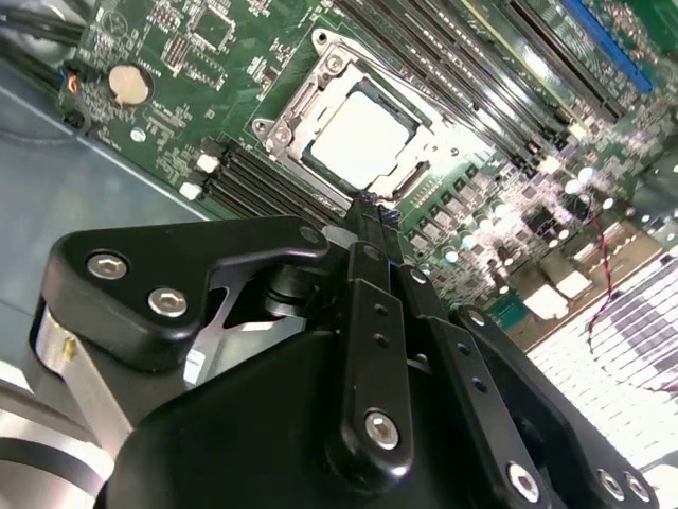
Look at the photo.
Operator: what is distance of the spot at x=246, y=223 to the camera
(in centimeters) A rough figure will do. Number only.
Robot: 10
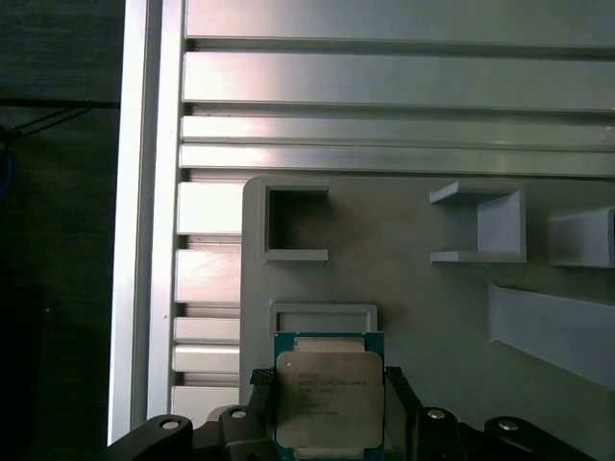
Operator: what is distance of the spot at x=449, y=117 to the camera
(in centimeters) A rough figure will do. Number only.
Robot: 23
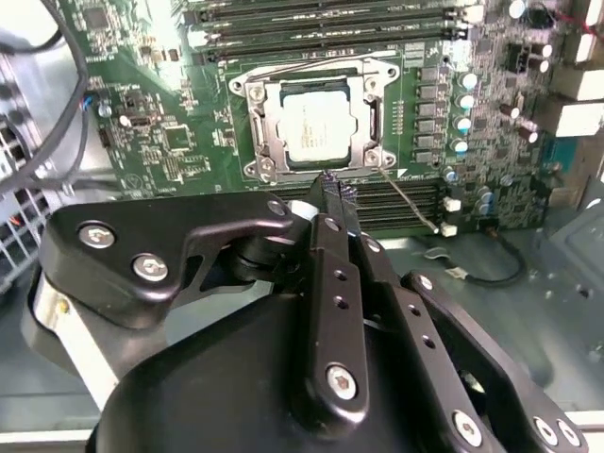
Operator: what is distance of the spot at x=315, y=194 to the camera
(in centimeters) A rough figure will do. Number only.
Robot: 15
